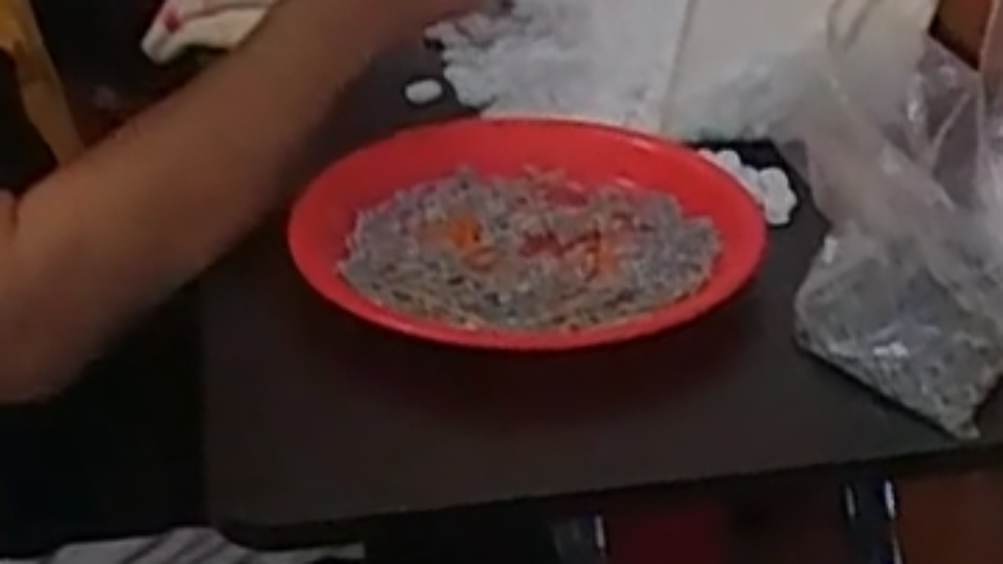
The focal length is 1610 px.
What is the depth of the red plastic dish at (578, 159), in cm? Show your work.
Edges: (286, 233), (765, 233)
Real size ≈ 25.5 cm
Apparent size = 765 − 286 = 479 px
Depth = focal length × real size / apparent size = 1610 × 25.5 / 479 = 85.7 cm
